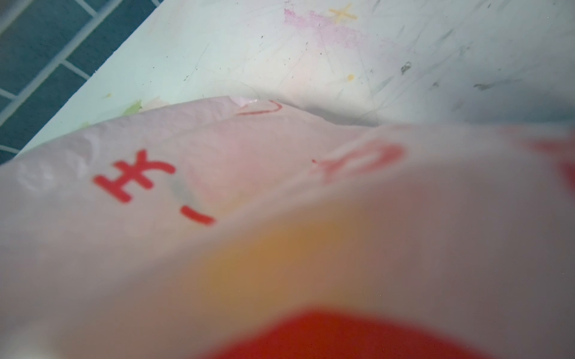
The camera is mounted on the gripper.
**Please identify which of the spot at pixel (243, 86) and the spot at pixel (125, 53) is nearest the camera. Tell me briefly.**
Closer: the spot at pixel (243, 86)

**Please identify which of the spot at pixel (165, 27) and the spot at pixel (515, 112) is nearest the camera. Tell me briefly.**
Closer: the spot at pixel (515, 112)

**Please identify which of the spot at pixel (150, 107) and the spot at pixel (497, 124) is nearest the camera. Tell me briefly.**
Closer: the spot at pixel (497, 124)

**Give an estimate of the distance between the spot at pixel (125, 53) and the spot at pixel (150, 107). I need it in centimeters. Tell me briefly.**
I'd say 8.8 cm.

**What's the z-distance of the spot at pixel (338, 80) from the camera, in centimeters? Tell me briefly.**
Close to 14.0 cm.

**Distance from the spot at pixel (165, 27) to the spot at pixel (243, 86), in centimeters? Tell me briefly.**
Looks like 12.8 cm.

